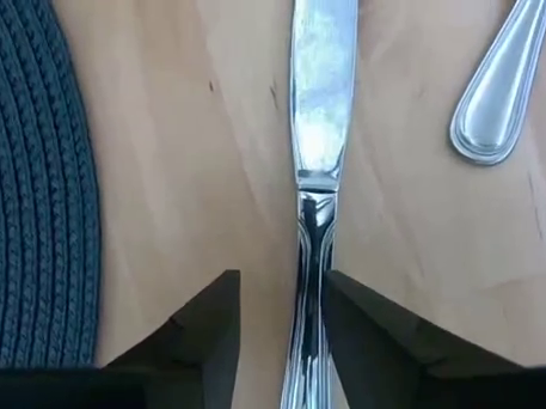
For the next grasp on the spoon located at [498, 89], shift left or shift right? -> Right!
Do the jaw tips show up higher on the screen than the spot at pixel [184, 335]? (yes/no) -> Yes.
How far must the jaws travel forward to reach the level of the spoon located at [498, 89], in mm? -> The spoon located at [498, 89]: 25 mm.
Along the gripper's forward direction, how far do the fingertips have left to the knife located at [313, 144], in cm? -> The knife located at [313, 144] is 1.9 cm ahead.
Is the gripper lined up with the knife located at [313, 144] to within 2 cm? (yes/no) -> no
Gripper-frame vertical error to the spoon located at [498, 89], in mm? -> Move the gripper 52 mm up.
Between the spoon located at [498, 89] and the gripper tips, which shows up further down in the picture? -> The gripper tips are further down in the picture.
